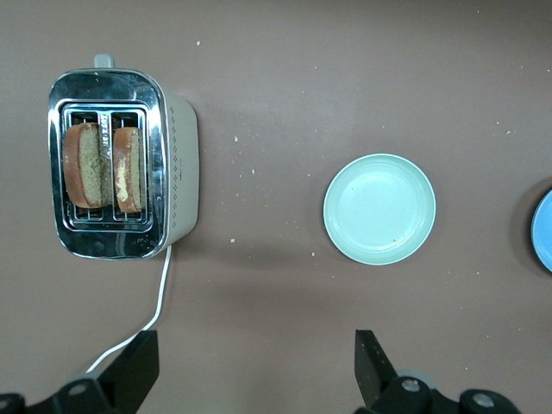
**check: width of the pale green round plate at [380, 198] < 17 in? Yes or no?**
yes

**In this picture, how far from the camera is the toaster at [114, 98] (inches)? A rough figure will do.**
16 in

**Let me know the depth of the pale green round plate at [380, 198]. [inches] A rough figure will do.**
24 in

